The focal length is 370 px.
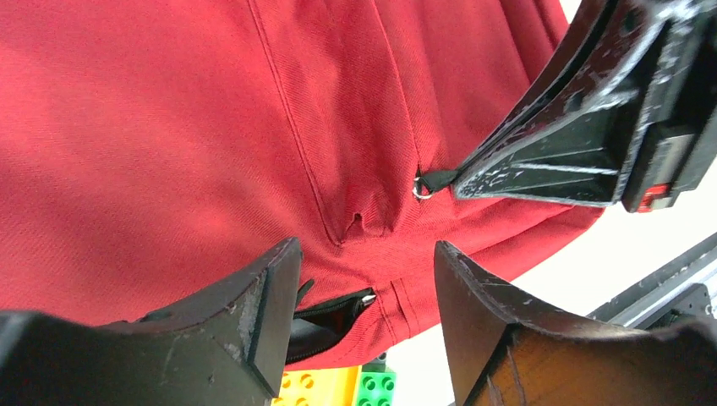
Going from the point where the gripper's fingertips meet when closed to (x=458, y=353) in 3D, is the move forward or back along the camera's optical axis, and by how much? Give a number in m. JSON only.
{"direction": "back", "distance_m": 0.042}

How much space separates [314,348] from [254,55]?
0.157m

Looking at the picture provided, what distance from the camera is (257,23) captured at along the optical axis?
0.182 metres

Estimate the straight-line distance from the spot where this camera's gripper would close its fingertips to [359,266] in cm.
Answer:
5.9

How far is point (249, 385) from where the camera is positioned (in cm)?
8.8

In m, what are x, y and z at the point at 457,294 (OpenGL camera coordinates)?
(0.028, -0.027, -0.108)

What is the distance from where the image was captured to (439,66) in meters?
0.246

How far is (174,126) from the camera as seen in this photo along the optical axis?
154 millimetres

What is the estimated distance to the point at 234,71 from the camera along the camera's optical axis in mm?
173

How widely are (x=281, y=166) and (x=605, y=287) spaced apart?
428mm

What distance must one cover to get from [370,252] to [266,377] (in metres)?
0.105

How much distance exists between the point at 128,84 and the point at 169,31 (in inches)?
1.17

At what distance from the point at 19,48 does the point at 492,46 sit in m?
0.262

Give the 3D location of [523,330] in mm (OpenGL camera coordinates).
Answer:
(28, -22, -64)

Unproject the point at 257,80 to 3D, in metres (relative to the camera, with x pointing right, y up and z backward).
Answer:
(-0.053, 0.060, -0.180)

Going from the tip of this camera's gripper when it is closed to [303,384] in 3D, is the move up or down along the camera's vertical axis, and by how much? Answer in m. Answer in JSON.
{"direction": "down", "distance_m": 0.104}

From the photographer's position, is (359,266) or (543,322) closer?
(543,322)

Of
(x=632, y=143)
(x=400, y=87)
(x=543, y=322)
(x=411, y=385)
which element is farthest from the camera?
(x=411, y=385)

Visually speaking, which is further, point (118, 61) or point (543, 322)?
point (118, 61)

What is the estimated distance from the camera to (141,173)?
144 mm

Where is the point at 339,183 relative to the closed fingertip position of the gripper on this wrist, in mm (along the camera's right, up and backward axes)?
(-13, 29, -44)

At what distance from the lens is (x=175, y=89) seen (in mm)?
155

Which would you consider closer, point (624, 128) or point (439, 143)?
point (624, 128)

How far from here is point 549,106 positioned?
0.538 feet

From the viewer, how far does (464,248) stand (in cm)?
23.3

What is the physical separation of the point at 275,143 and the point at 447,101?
0.412 ft

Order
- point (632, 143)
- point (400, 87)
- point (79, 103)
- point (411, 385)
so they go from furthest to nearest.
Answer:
point (411, 385) > point (400, 87) > point (632, 143) > point (79, 103)
